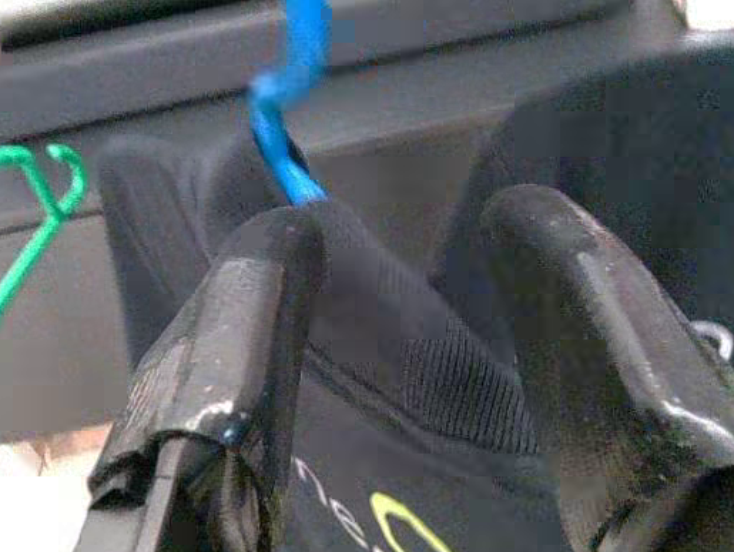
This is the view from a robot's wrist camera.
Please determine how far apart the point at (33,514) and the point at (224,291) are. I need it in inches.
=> Just about 44.2 in.
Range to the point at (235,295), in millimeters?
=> Around 66 mm.
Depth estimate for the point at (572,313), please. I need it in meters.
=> It's about 0.070 m away.
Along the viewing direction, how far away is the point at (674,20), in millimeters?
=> I'd estimate 679 mm.
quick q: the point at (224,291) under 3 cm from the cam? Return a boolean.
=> false
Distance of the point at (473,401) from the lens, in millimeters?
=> Looks like 107 mm.
